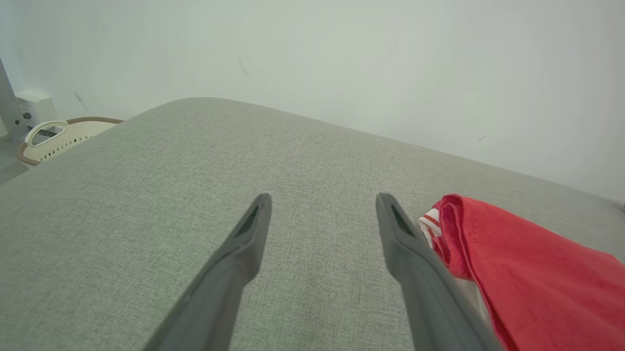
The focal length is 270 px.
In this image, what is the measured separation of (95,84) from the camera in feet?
2.074

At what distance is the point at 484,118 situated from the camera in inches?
21.48

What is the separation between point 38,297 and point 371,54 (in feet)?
1.836

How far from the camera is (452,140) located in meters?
0.578

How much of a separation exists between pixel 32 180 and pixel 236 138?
0.191 m

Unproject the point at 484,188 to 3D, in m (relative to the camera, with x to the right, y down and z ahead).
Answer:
(0.220, 0.016, 0.329)

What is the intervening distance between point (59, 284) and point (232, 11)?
53.6 cm

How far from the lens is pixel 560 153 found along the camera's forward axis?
0.554m

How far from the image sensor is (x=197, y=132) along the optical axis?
32.7cm

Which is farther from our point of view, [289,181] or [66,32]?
[66,32]

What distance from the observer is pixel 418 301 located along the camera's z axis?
0.068 meters

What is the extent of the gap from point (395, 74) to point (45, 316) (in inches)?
22.75

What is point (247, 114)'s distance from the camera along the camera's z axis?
0.399 meters

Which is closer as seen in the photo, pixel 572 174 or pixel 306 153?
pixel 306 153

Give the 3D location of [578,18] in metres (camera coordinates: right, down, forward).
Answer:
(0.488, -0.290, 0.440)

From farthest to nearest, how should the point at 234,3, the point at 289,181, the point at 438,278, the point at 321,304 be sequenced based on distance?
the point at 234,3, the point at 289,181, the point at 321,304, the point at 438,278

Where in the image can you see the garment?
(542, 291)

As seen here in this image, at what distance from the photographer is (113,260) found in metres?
0.175
